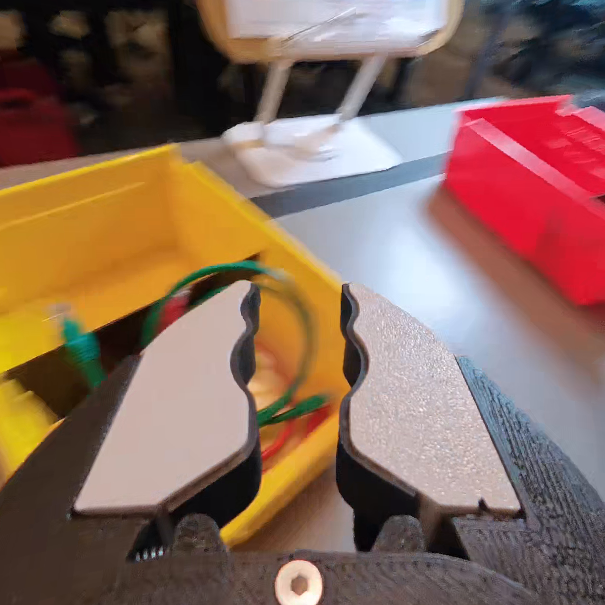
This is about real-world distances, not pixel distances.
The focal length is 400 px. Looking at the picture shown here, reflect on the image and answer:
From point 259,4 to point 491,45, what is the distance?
61.7 centimetres

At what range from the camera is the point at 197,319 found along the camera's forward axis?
0.348 feet

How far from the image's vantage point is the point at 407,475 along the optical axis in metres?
0.067

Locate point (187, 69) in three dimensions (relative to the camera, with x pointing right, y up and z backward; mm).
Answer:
(-545, 1104, -1925)

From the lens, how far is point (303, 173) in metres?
0.560

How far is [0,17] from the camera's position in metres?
2.661

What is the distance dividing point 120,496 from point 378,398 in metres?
0.050

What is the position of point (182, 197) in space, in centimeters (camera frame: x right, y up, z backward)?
(-11.7, 10.2, -39.1)

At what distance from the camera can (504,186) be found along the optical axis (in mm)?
498

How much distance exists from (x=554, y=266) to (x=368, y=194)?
24.6 cm

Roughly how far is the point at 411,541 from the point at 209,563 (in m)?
0.029

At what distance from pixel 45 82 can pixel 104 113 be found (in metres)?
0.401

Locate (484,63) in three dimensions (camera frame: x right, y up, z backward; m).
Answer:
(0.375, 0.494, -0.839)

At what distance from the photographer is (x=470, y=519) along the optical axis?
2.39 inches

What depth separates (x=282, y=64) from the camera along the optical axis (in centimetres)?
48.6

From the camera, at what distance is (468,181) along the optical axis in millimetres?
548

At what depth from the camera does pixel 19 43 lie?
2441mm
